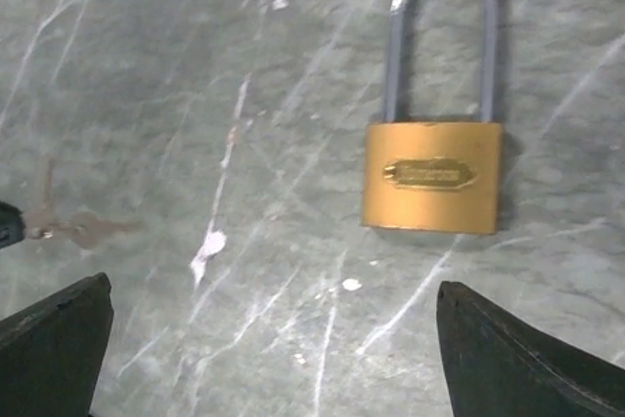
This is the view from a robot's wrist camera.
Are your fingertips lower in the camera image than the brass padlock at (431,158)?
Yes.
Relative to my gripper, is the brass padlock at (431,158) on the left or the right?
Right.
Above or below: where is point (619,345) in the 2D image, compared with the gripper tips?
Below.
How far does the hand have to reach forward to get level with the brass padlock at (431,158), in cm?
About 9.5 centimetres.
